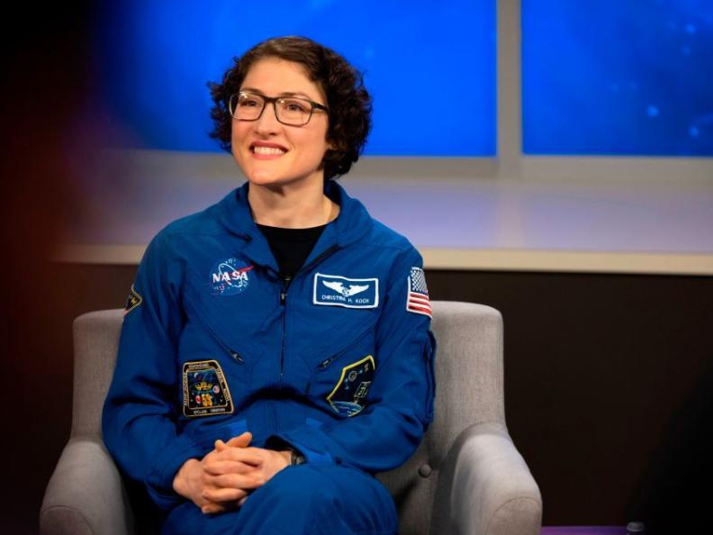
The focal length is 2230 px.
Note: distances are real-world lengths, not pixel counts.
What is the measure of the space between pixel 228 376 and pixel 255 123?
0.43 m

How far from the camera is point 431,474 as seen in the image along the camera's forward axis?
403cm

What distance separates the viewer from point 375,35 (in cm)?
759

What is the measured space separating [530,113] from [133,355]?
4171mm

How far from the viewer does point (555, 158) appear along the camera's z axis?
7.63 meters

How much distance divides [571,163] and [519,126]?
227 mm

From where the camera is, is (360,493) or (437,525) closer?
(360,493)

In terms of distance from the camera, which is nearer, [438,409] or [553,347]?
[438,409]

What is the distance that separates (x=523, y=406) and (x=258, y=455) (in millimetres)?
1949

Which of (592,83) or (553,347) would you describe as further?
(592,83)

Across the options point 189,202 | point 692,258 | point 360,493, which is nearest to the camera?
point 360,493

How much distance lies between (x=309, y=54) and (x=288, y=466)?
2.66 ft

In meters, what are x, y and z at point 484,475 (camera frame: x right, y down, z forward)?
(0.20, 0.32, 3.43)

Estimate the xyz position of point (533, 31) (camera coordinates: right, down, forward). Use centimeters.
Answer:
(60, -80, 759)

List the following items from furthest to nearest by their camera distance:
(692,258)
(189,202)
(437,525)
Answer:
(189,202) → (692,258) → (437,525)

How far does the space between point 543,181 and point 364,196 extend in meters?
1.03

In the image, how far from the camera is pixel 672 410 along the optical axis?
5.14 m

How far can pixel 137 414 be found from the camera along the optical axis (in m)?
3.59

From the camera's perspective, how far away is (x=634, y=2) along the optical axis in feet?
24.7

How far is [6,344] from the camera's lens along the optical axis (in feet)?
4.88

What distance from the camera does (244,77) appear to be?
3.89 metres

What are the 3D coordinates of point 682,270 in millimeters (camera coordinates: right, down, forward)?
(733, 7, 5002)

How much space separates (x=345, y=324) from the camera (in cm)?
374
